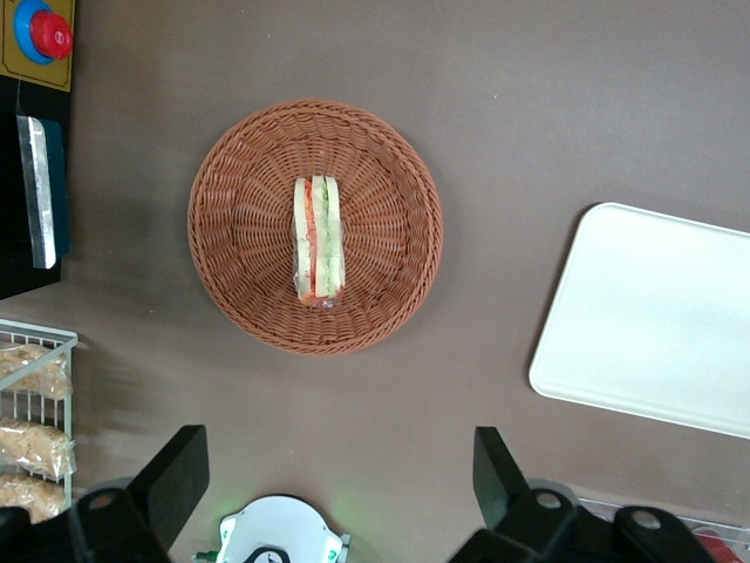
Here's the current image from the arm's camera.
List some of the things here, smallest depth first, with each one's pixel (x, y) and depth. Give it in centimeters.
wrapped sandwich: [320, 277]; 46.8 cm
red emergency stop button: [52, 35]; 46.9 cm
brown wicker basket: [240, 211]; 55.5 cm
white tray: [649, 312]; 58.3 cm
packaged bread: [52, 380]; 61.2 cm
packaged bread: [33, 447]; 62.8 cm
packaged bread: [42, 500]; 64.7 cm
white wire rack: [18, 405]; 65.3 cm

